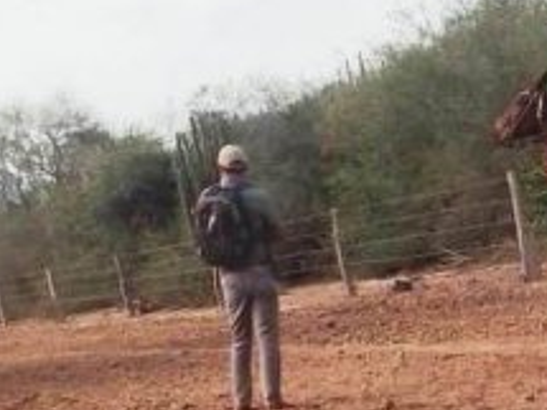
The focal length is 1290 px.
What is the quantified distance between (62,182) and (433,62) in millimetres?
21573

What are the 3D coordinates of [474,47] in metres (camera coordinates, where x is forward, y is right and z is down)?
(23.15, 3.63, -2.86)

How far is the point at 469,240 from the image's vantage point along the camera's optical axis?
20.7 metres

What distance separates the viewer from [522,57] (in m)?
22.0

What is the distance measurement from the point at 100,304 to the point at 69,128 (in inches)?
770

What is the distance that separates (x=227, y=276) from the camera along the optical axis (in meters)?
9.79

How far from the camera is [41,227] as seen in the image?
39862 mm

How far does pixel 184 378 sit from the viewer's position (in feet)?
43.2

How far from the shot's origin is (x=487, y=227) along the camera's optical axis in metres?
20.0

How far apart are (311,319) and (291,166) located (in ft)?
35.2

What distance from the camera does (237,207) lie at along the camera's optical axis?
9644mm

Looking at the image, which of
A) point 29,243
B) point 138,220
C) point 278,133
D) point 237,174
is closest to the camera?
point 237,174

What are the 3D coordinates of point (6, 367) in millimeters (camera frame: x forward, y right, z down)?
(18513, -3638, 2242)

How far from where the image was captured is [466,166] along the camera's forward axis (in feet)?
70.7

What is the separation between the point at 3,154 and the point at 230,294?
135 feet

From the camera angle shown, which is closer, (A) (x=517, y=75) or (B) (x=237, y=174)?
(B) (x=237, y=174)

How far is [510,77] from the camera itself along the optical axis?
871 inches

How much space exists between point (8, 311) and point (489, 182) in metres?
19.0

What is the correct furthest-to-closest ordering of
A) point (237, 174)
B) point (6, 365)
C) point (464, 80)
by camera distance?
point (464, 80), point (6, 365), point (237, 174)

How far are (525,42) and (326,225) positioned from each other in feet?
17.5

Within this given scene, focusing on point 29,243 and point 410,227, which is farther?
point 29,243

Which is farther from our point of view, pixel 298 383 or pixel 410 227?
pixel 410 227

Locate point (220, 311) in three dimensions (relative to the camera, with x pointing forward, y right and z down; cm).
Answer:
(2273, -90, 185)
